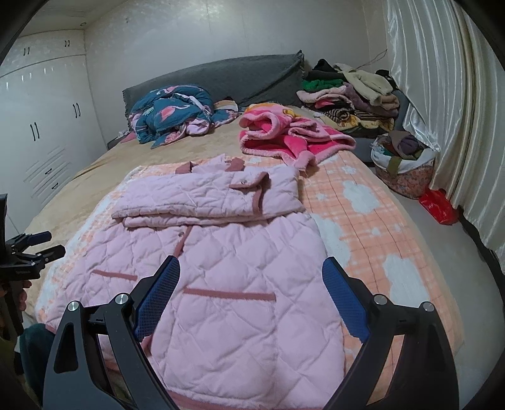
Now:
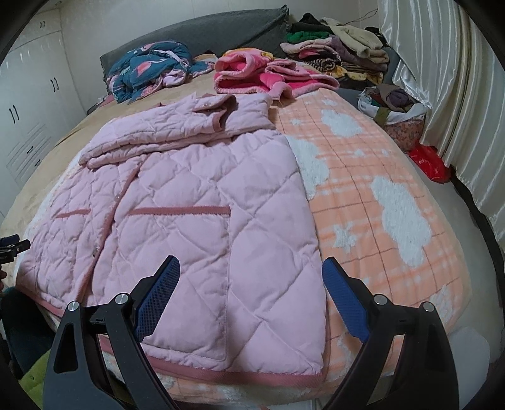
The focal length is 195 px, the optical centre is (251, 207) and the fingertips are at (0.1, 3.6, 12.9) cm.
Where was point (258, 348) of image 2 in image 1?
[299, 393]
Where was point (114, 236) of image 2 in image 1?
[170, 309]
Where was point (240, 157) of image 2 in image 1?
[280, 246]
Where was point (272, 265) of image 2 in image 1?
[309, 340]
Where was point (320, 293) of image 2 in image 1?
[341, 354]
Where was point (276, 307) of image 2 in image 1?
[312, 368]
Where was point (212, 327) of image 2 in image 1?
[267, 382]
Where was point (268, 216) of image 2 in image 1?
[306, 303]
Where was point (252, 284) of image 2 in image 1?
[296, 353]
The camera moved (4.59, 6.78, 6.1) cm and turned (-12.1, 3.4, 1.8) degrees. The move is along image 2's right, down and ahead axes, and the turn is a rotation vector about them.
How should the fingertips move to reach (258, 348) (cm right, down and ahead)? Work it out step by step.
Match in image 1: (299, 393)
Lens distortion: too large to triangulate
Estimated depth ≈ 12.1 cm
Right of the camera ≈ 0.5 cm
Down from the camera ≈ 10.9 cm
From the fingertips = (right, down, depth) - fingertips = (0.5, 10.9, 12.1) - (0.1, 3.6, 12.9) = (0.4, 7.3, -0.8) cm
Would the fingertips close on that exact spot? no
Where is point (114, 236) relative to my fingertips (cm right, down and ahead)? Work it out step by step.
Match in image 1: (170, 309)
Lens distortion: too large to triangulate
Estimated depth ≈ 20.5 cm
Right of the camera ≈ -17.9 cm
Down from the camera ≈ 3.8 cm
From the fingertips = (right, down, depth) - fingertips = (-17.9, 3.8, 20.5) - (0.1, 3.6, 12.9) = (-18.0, 0.2, 7.6) cm
Would the fingertips close on that exact spot? no
